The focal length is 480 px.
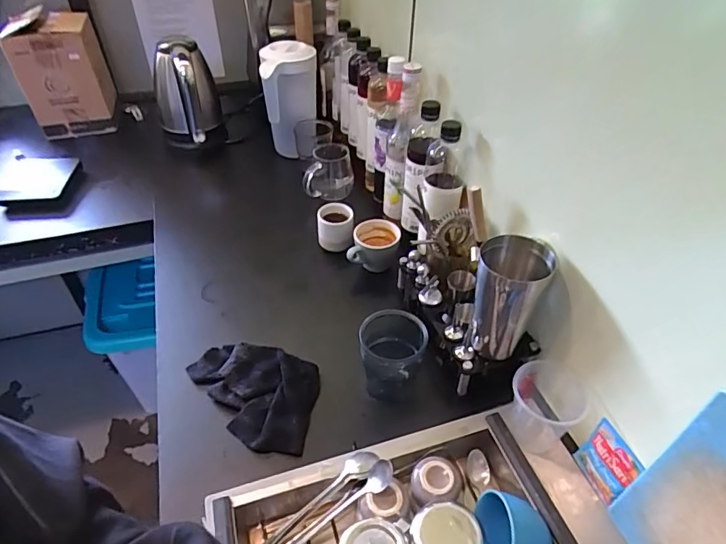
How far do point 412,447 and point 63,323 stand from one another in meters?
1.91

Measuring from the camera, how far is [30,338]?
1.98 metres

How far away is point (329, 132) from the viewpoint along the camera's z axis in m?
1.08

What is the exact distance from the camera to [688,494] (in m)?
0.45

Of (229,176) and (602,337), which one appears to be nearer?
(602,337)

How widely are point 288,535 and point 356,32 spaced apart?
0.99 metres

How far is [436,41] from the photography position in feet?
3.58

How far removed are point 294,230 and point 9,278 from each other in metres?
0.75

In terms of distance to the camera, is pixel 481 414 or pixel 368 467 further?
pixel 481 414

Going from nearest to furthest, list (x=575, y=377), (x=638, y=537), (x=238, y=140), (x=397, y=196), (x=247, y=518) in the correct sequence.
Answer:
1. (x=638, y=537)
2. (x=247, y=518)
3. (x=575, y=377)
4. (x=397, y=196)
5. (x=238, y=140)

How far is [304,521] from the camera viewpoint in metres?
0.58

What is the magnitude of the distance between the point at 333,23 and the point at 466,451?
1.04m

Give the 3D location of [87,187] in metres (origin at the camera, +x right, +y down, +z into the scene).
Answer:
(-0.592, -0.183, 1.023)

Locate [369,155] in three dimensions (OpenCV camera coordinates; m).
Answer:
(0.014, -0.256, 1.047)

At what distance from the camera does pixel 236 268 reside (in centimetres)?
86.9

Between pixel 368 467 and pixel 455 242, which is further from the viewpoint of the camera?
pixel 455 242

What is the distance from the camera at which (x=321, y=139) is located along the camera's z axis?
3.495 ft

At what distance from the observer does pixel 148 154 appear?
4.247 ft

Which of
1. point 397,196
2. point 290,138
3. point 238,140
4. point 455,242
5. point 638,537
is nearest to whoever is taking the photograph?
point 638,537

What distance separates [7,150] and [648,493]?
4.674 feet

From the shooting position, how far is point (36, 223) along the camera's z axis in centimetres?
94.2

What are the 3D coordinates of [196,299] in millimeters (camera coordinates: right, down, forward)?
(-282, 47, 803)

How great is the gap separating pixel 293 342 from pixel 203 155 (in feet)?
2.06
